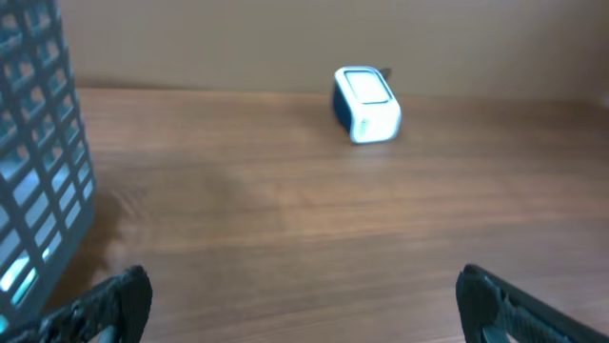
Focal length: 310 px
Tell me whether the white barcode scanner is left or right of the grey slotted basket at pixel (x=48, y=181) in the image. right
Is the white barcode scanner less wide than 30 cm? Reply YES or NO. YES
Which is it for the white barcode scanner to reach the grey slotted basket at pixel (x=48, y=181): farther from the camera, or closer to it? closer
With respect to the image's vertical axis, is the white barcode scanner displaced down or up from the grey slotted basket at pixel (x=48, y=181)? up
